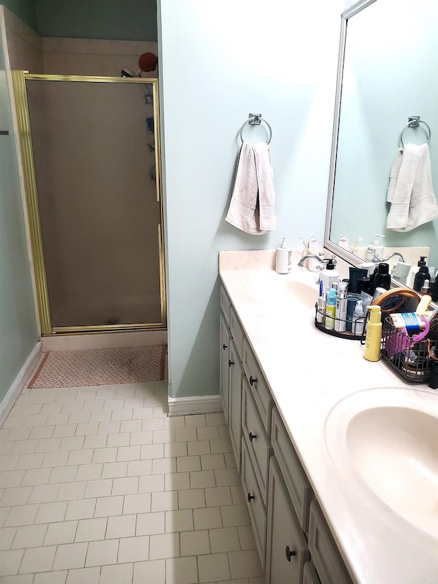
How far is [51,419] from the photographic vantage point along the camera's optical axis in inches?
93.2

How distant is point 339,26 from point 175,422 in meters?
2.02

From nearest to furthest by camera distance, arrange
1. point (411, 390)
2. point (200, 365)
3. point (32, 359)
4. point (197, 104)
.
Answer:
point (411, 390)
point (197, 104)
point (200, 365)
point (32, 359)

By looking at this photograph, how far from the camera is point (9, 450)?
2.13m

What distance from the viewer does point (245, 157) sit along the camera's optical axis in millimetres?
2010

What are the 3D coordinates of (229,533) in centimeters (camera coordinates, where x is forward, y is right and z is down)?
(168, 4, 90)

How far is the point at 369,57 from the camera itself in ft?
5.81

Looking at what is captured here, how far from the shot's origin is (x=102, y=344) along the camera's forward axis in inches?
127

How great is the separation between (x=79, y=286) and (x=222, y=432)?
1535mm

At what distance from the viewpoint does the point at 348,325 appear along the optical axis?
1448 mm

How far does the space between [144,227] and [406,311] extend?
2112 mm

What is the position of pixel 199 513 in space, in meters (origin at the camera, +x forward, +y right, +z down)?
(1.77, -0.08, 0.87)

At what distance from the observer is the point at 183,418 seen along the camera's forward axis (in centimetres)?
238

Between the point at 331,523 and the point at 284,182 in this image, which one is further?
the point at 284,182

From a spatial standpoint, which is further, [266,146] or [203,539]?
[266,146]

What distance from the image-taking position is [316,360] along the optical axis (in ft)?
4.22

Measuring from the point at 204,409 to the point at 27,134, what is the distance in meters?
2.00

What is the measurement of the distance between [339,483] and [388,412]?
31 cm

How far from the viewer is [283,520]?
1094 millimetres

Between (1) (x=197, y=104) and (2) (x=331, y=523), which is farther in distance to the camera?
(1) (x=197, y=104)

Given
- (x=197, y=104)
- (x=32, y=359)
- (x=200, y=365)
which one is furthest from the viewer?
(x=32, y=359)

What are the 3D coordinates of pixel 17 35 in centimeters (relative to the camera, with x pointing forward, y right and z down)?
(263, -118, -150)

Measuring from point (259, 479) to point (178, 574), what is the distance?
468 millimetres
